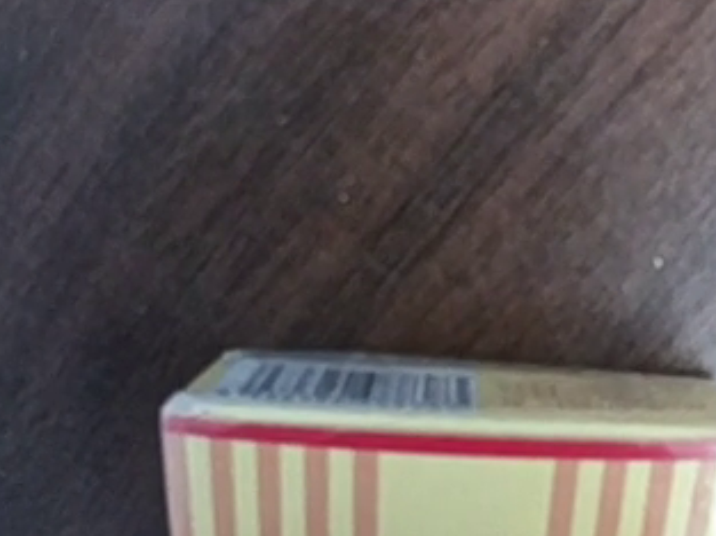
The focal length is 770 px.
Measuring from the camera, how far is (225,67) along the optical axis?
92 millimetres

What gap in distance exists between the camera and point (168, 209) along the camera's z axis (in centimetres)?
9.6

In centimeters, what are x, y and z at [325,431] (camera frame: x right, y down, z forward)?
(-0.3, 1.6, 7.6)

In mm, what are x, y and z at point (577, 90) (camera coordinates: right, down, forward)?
(26, -21, 87)

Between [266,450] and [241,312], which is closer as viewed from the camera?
[266,450]

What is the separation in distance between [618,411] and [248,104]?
0.184 ft

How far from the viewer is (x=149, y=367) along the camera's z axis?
10.0 cm

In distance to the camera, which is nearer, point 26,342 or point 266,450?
point 266,450

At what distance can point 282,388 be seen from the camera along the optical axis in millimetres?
83

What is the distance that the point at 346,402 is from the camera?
79mm

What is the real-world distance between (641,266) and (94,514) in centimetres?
8.3

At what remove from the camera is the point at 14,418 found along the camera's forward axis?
104 mm

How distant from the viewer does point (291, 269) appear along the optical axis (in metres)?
0.095

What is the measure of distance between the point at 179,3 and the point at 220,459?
5.5 cm

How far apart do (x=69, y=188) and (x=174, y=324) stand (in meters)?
0.023

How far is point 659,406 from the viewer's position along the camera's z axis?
0.078 metres

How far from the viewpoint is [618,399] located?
81 millimetres

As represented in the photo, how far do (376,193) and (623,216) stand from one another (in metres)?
0.030

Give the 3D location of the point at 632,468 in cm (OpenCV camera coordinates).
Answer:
(2.7, 2.0, 7.2)

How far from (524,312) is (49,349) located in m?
0.064
